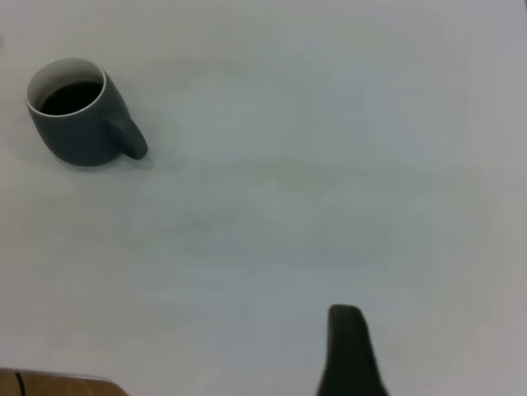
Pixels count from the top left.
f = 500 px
Quick check: width of the cup (inches)? Return JSON.
=> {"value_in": 3.7}
Please report the distance between the lens and the cup. In inches, please. Return JSON.
=> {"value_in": 19.8}
